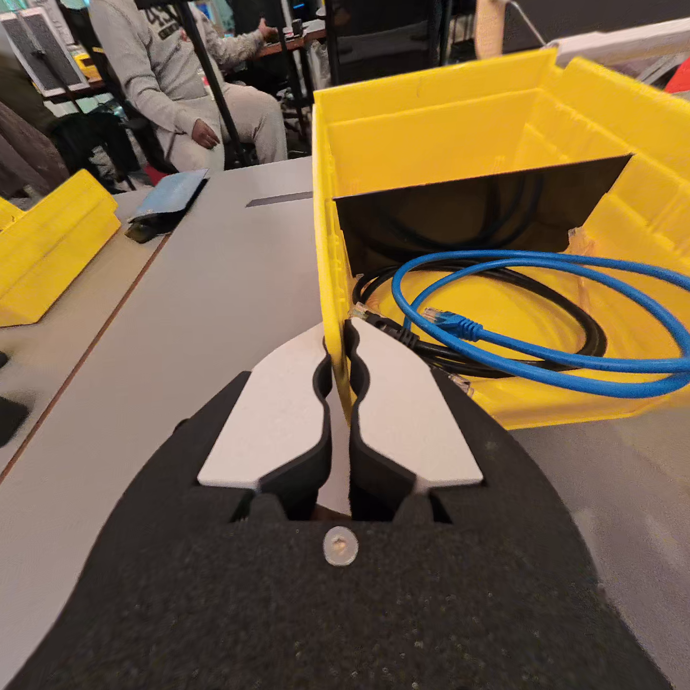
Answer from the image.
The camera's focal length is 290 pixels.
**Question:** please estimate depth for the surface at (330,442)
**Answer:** 7.4 centimetres

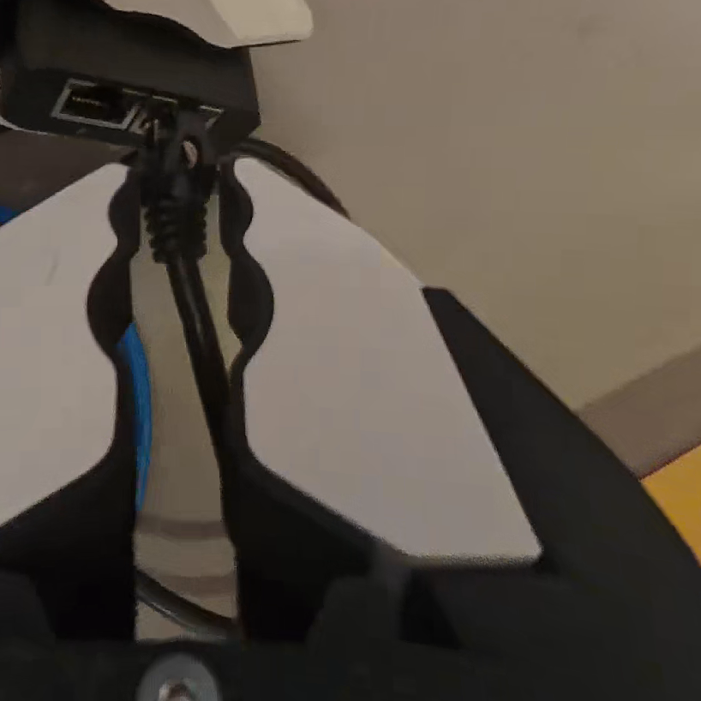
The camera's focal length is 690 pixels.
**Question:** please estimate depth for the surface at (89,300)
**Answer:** 8.7 centimetres

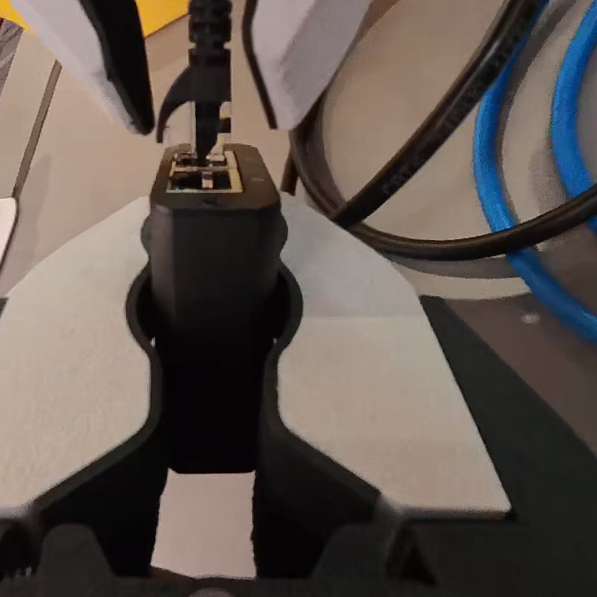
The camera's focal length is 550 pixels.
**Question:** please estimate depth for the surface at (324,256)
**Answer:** 10.6 centimetres

